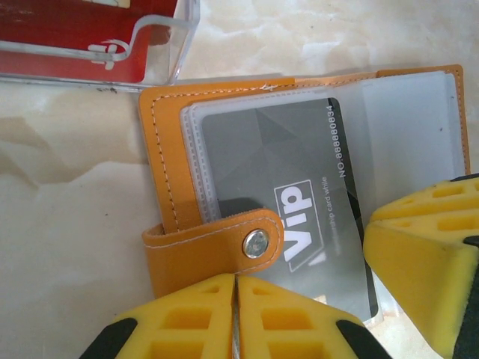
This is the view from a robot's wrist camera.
| the orange-tan card holder at (168, 149) side relative to gripper (left/right) | left |
| depth to the orange-tan card holder at (168, 149) (cm) | 9.0 |
| fingertip move to the grey VIP credit card at (276, 157) (cm; count right and up and forward as positive) | (+1.4, +3.5, +2.6) |
| EE vertical move in image to aim at the orange-tan card holder at (168, 149) | up |
